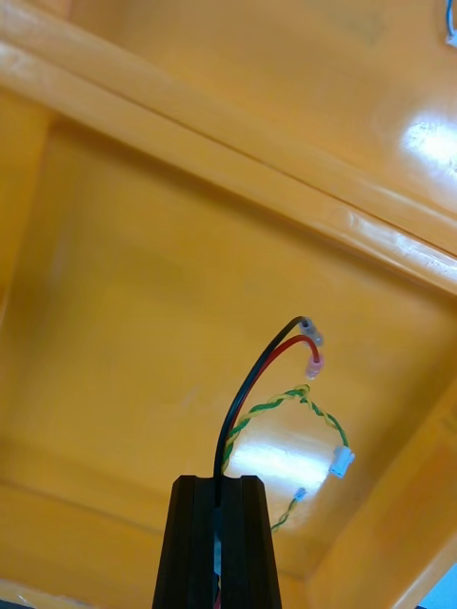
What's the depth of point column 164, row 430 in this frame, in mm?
roughly 276 millimetres
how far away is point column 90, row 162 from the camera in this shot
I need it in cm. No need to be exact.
roughly 21 centimetres
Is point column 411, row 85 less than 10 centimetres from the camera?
nope
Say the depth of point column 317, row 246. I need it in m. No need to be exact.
roughly 0.23 metres
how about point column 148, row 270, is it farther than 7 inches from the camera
yep
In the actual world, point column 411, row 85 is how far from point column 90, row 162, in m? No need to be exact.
roughly 0.18 metres
